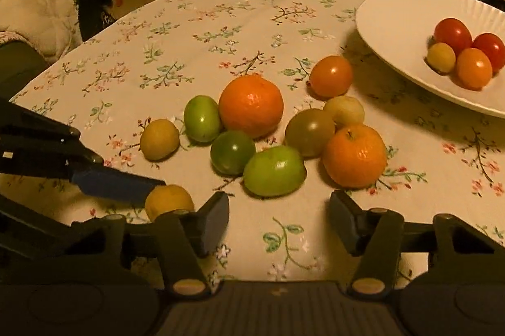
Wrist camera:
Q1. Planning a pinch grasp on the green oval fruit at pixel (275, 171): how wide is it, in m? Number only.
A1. 0.035

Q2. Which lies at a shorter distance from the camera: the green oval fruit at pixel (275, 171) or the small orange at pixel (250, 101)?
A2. green oval fruit

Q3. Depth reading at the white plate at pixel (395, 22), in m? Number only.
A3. 0.260

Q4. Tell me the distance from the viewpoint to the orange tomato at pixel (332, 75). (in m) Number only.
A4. 0.215

